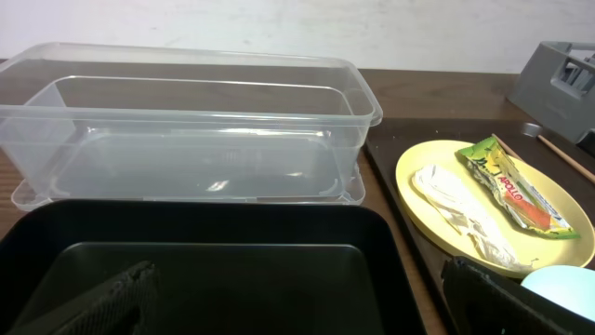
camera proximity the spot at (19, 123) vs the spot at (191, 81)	the spot at (19, 123)
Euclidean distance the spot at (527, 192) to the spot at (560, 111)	0.234 m
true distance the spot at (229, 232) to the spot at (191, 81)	0.179 m
